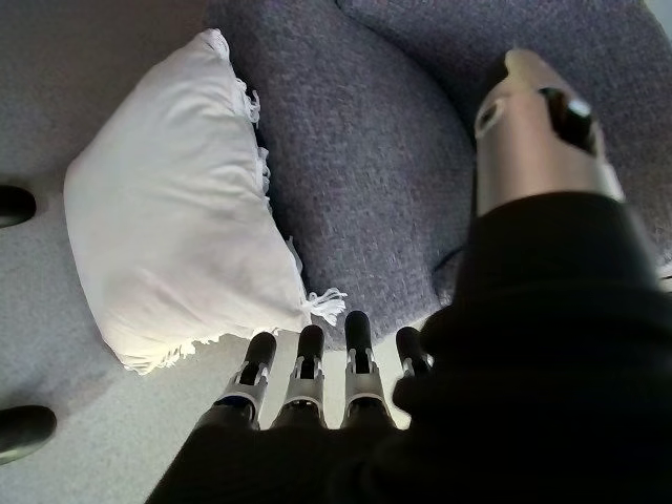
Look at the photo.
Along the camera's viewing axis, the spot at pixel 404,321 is 45.8 cm out.
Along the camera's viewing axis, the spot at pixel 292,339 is 69.1 cm out.
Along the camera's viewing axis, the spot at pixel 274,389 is 64.6 cm out.
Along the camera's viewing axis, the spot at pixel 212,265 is 36.5 cm out.
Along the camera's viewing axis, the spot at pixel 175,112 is 38.1 cm out.
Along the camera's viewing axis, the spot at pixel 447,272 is 52.4 cm out.
